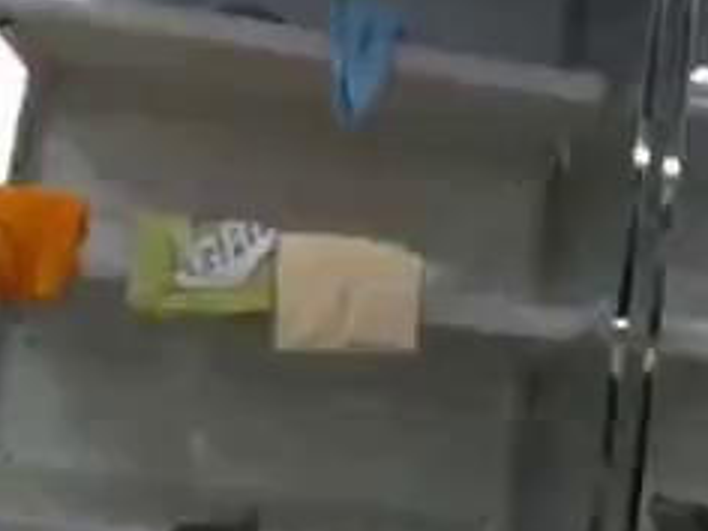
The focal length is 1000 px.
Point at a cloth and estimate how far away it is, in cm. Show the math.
Location: (349, 283)
Edges: (277, 292), (421, 292)
Apparent size = 421 - 277 = 144 px
True size ≈ 18.9 cm
Distance from the camera = focal length · true size / apparent size = 1000 · 18.9 / 144 = 131.2 cm
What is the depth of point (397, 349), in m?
1.321
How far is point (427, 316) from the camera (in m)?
1.329
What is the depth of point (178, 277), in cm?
129.2
